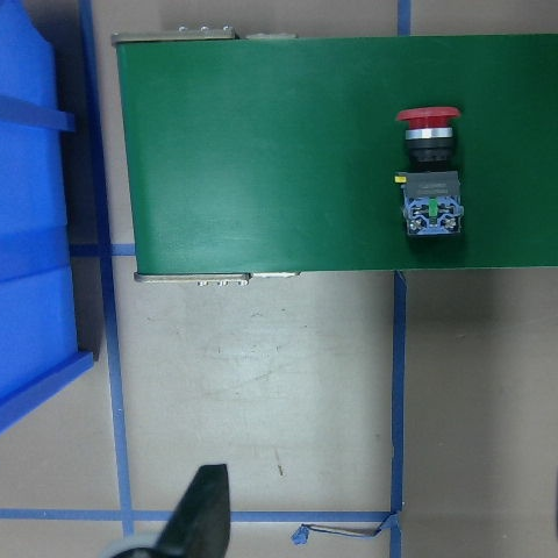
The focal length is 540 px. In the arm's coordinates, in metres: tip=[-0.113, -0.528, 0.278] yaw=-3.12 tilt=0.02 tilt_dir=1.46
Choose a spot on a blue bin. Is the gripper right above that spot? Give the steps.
Blue bin: at (31, 357)
Where the gripper would land: (374, 304)
Offset right in the picture ≈ -0.246 m
Offset up in the picture ≈ -0.021 m
Picture right, in the arm's axes = (cos(yaw), sin(yaw)) = (cos(-3.12), sin(-3.12)) = (-1.000, -0.022)
Picture up, in the arm's axes = (-sin(yaw), cos(yaw)) = (0.022, -1.000)
Move = offset right × picture right + offset up × picture up = -0.246 × (-1.000, -0.022) + (-0.021) × (0.022, -1.000) = (0.246, 0.026) m
New position = tip + move = (-0.113, -0.528) + (0.246, 0.026) = (0.133, -0.502) m
Distance to move = √(0.246² + 0.026²) = 0.247 m
Lined up (within 0.02 m)? 0.247 ≥ 0.02, so no
